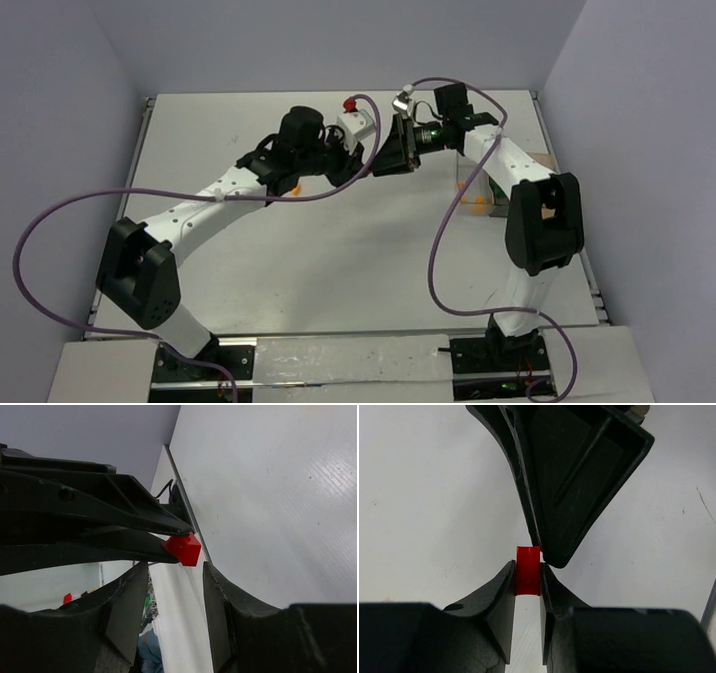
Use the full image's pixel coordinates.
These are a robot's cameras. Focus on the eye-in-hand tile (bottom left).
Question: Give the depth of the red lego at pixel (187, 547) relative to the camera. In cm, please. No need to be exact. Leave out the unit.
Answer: 14

